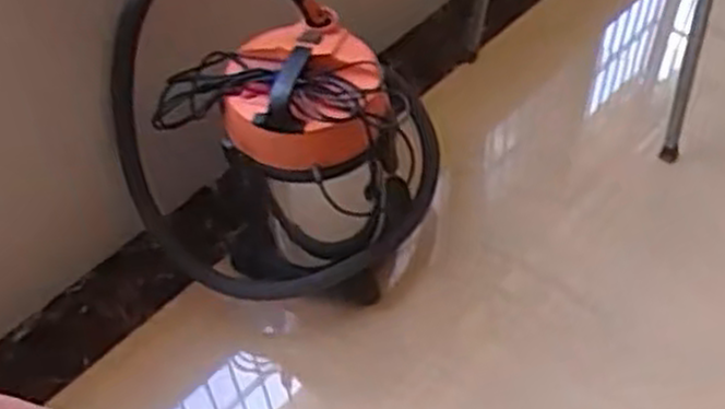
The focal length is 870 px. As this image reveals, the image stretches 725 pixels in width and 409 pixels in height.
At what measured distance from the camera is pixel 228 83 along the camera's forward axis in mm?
1493

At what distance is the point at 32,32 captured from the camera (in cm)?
151.2

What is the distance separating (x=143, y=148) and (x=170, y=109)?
0.293 m

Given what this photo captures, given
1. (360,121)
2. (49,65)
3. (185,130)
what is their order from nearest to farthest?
(360,121) → (49,65) → (185,130)

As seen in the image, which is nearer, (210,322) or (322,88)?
(322,88)

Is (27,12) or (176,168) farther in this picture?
(176,168)

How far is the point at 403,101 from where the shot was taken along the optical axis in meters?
1.480

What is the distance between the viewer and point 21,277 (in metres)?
1.699

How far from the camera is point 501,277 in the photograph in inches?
93.21

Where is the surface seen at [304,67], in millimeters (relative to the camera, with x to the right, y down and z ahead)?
(-95, -224, 1440)

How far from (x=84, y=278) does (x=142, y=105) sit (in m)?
0.376

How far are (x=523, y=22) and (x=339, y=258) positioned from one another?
0.885 metres

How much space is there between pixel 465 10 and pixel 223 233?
0.836 m

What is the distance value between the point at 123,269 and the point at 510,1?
132.0cm

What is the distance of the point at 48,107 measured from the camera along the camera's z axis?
1622mm

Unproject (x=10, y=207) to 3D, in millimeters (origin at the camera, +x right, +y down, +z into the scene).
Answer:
(-659, 6, 1650)

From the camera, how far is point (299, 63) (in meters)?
1.441

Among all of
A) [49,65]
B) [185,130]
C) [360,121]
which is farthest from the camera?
[185,130]

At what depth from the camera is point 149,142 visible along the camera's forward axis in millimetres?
1769

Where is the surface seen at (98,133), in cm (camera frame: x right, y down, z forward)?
(-51.0, -13.6, 170.6)

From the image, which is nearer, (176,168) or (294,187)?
(294,187)

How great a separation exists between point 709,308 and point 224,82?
140.3 centimetres

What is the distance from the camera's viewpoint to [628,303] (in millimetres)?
2364
